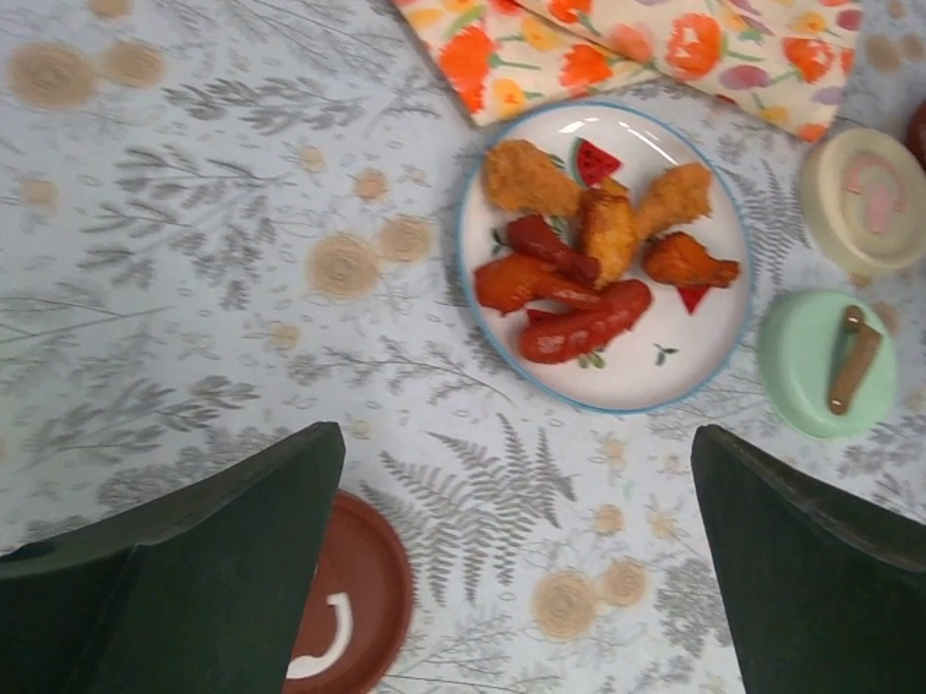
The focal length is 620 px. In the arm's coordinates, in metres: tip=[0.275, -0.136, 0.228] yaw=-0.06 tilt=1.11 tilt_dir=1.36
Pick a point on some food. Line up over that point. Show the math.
Food: pixel (530, 187)
Going straight down, the gripper lands at: (407, 464)
Offset right in the picture ≈ 0.060 m
Offset up in the picture ≈ 0.162 m
Picture right, in the arm's axes = (cos(yaw), sin(yaw)) = (cos(-0.06), sin(-0.06)) = (0.998, -0.060)
Picture up, in the arm's axes = (-sin(yaw), cos(yaw)) = (0.060, 0.998)
Move = offset right × picture right + offset up × picture up = 0.060 × (0.998, -0.060) + 0.162 × (0.060, 0.998) = (0.070, 0.158) m
Goal = tip + move = (0.275, -0.136) + (0.070, 0.158) = (0.345, 0.022) m
Distance to move = √(0.070² + 0.158²) = 0.173 m
Lined up before the move (within 0.02 m)? 0.173 ≥ 0.02, so no
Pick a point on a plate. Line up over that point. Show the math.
Plate: pixel (666, 357)
Going straight down, the gripper lands at: (407, 464)
Offset right in the picture ≈ 0.163 m
Offset up in the picture ≈ 0.072 m
Picture right, in the arm's axes = (cos(yaw), sin(yaw)) = (cos(-0.06), sin(-0.06)) = (0.998, -0.060)
Picture up, in the arm's axes = (-sin(yaw), cos(yaw)) = (0.060, 0.998)
Move = offset right × picture right + offset up × picture up = 0.163 × (0.998, -0.060) + 0.072 × (0.060, 0.998) = (0.167, 0.062) m
Goal = tip + move = (0.275, -0.136) + (0.167, 0.062) = (0.442, -0.074) m
Distance to move = √(0.167² + 0.062²) = 0.178 m
Lined up before the move (within 0.02 m)? 0.178 ≥ 0.02, so no
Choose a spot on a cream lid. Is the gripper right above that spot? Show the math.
Cream lid: pixel (867, 191)
Going straight down, the gripper lands at: (407, 464)
Offset right in the picture ≈ 0.337 m
Offset up in the picture ≈ 0.213 m
Picture right, in the arm's axes = (cos(yaw), sin(yaw)) = (cos(-0.06), sin(-0.06)) = (0.998, -0.060)
Picture up, in the arm's axes = (-sin(yaw), cos(yaw)) = (0.060, 0.998)
Move = offset right × picture right + offset up × picture up = 0.337 × (0.998, -0.060) + 0.213 × (0.060, 0.998) = (0.349, 0.192) m
Goal = tip + move = (0.275, -0.136) + (0.349, 0.192) = (0.624, 0.056) m
Distance to move = √(0.349² + 0.192²) = 0.398 m
Lined up (within 0.02 m)? 0.398 ≥ 0.02, so no
